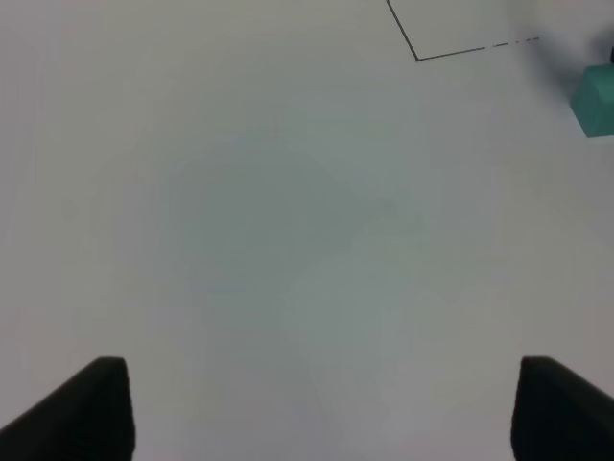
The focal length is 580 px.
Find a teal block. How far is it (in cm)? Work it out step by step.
Position in the image: (597, 101)
Edge pixels: (592, 66), (592, 136)
Size in pixels = 136 − 66 = 70 px
Physical size ≈ 5.7 cm
Distance from the camera = focal length × physical size ÷ size in pixels = 580 × 5.7 ÷ 70 = 47.2 cm
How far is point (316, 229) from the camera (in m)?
0.43
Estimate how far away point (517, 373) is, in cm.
36.4
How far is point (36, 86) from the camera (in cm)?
51.3
